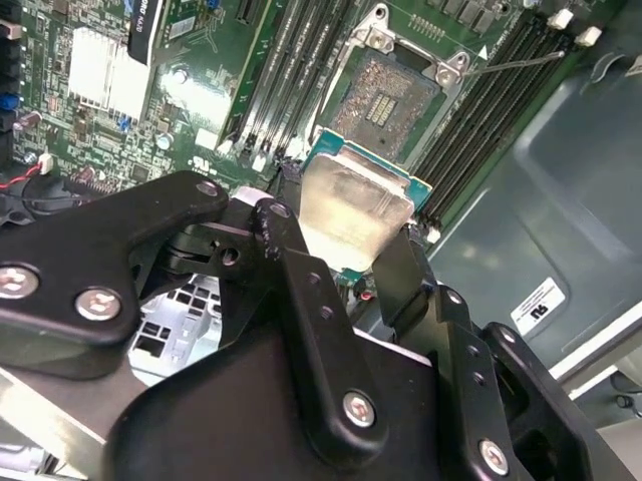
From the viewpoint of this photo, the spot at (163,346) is 29.2 centimeters away.
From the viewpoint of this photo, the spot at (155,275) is 9.6 centimeters away.
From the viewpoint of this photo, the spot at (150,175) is 28.2 centimeters away.
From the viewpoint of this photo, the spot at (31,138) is 26.8 centimeters away.
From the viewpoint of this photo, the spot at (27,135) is 26.6 centimeters away.
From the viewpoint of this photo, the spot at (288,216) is 11.1 centimeters away.
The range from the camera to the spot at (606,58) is 21.6 centimeters.
